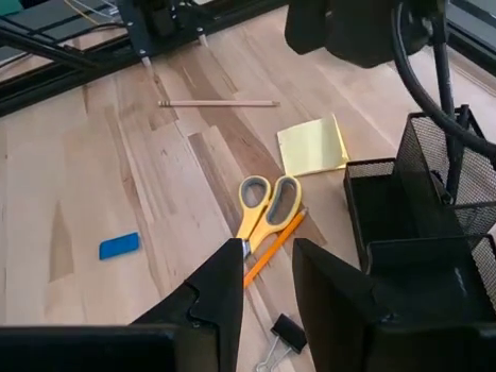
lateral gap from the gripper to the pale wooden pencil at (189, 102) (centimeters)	left: 8.7
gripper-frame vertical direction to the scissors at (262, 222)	down
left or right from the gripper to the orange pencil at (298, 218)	right
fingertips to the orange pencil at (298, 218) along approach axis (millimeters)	246
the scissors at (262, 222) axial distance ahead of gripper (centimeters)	24.3
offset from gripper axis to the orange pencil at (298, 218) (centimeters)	right: 5.3, down: 10.3
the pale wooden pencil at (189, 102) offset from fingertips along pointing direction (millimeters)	435
